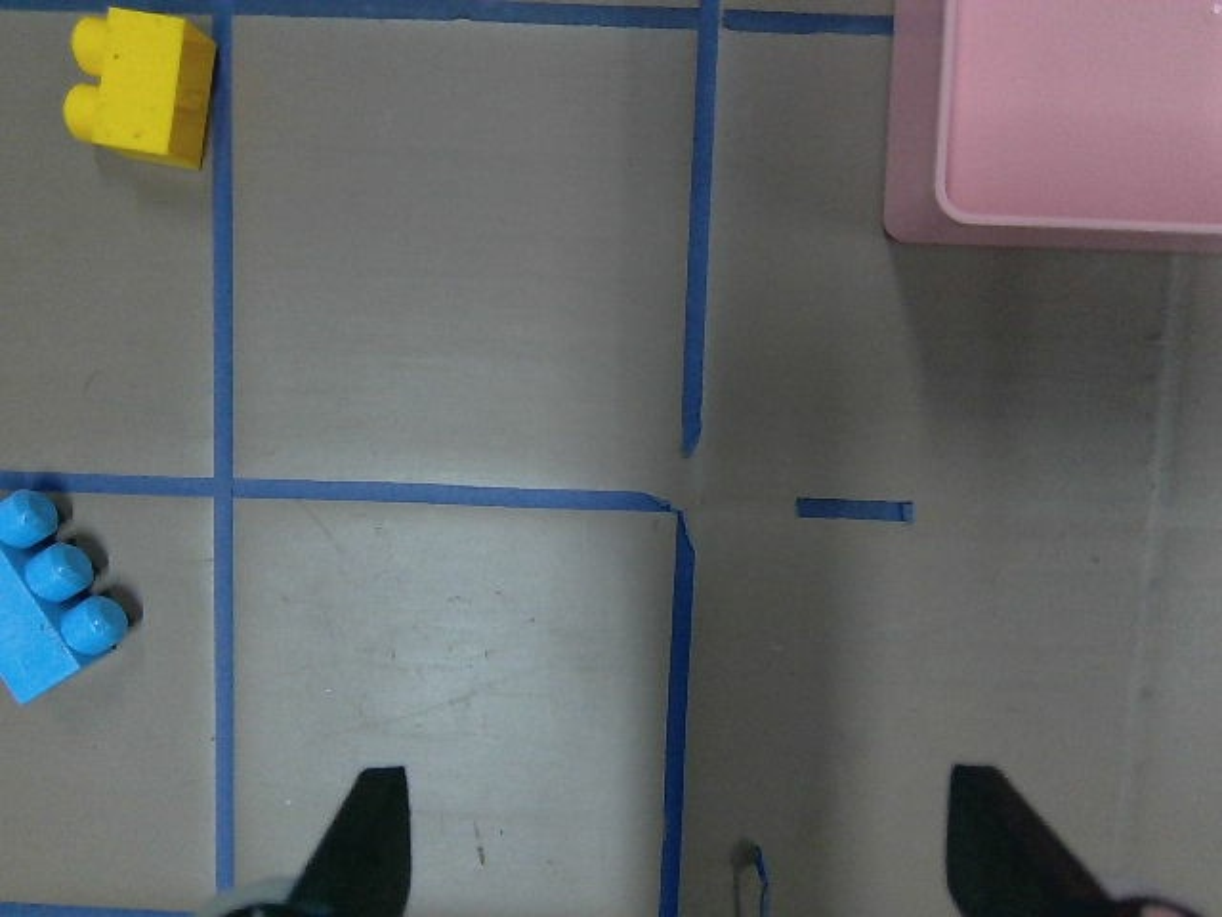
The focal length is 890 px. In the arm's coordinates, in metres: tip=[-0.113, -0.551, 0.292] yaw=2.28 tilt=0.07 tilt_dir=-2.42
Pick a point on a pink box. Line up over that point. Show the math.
Pink box: pixel (1058, 123)
Where the gripper would land: (645, 546)
Offset right in the picture ≈ 0.208 m
Offset up in the picture ≈ 0.206 m
Picture right, in the arm's axes = (cos(yaw), sin(yaw)) = (cos(2.28), sin(2.28)) = (-0.651, 0.759)
Picture up, in the arm's axes = (-sin(yaw), cos(yaw)) = (-0.759, -0.651)
Move = offset right × picture right + offset up × picture up = 0.208 × (-0.651, 0.759) + 0.206 × (-0.759, -0.651) = (-0.292, 0.024) m
Goal = tip + move = (-0.113, -0.551) + (-0.292, 0.024) = (-0.405, -0.527) m
Length of the move = √((-0.292)² + 0.024²) = 0.293 m
Lined up already (within 0.02 m)? 0.293 ≥ 0.02, so no
